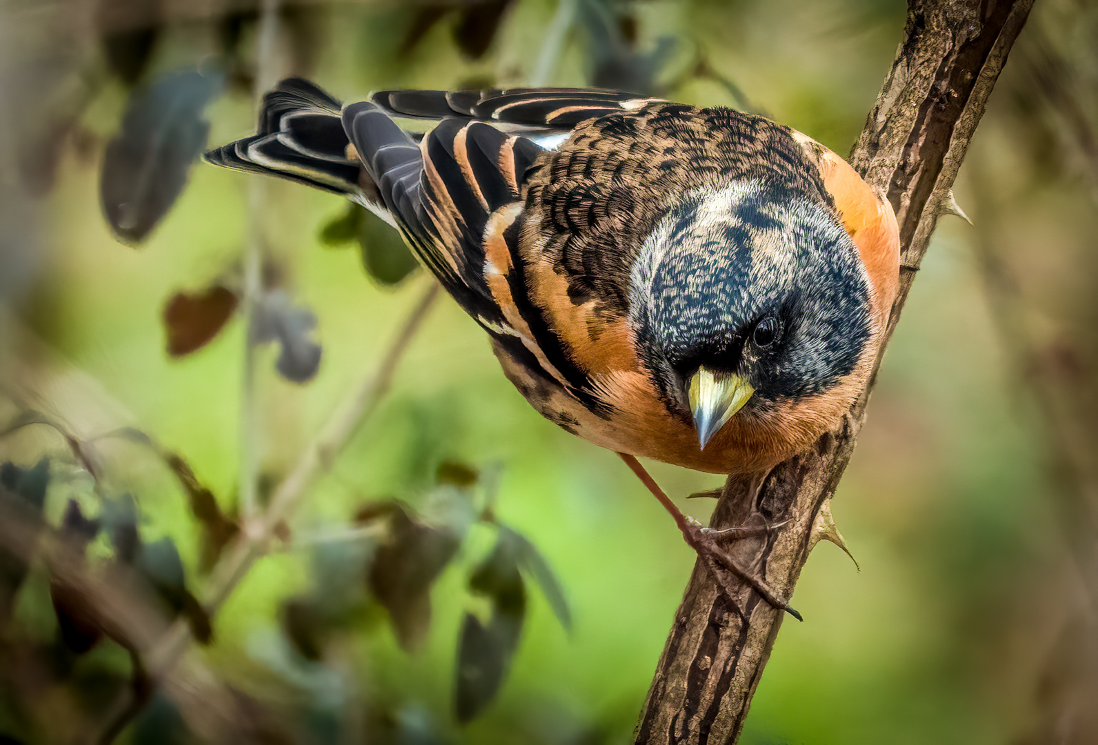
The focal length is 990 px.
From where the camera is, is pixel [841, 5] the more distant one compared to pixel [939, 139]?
Yes.
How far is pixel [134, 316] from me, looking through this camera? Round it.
~14 cm.
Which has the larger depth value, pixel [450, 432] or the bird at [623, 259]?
Pixel [450, 432].
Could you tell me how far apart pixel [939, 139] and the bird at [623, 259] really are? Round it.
~4 cm.
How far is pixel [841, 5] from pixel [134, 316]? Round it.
~10 cm.
